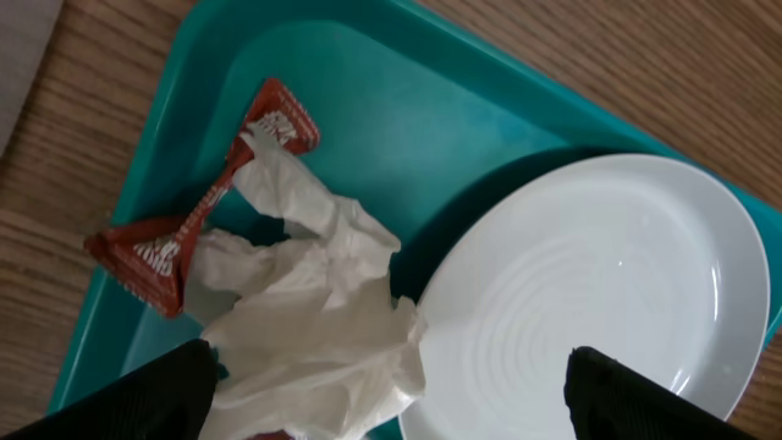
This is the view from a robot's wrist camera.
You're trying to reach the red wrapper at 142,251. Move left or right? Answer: Left
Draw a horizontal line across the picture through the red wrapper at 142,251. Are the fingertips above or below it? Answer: Below
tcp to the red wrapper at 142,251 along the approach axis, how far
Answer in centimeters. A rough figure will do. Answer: 4 cm
